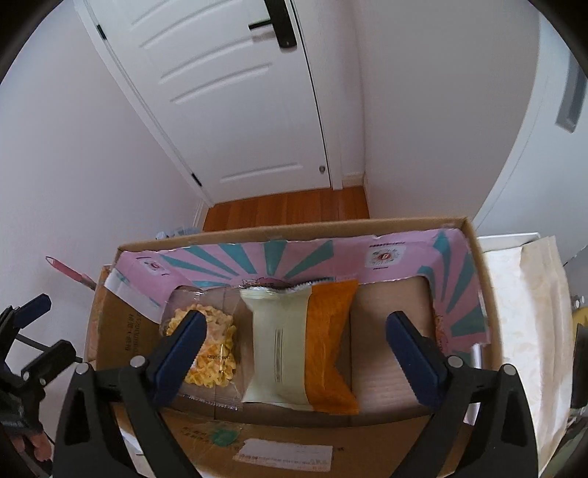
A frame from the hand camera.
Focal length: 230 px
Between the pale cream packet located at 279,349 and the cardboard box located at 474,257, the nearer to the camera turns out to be the cardboard box.
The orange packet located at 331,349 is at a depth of 15.3 centimeters.
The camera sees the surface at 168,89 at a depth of 67.7 centimeters.
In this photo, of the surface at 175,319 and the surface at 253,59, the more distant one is the surface at 253,59.
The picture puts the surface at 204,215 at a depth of 135.6 centimeters.
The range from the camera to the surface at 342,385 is 15.4 centimeters.
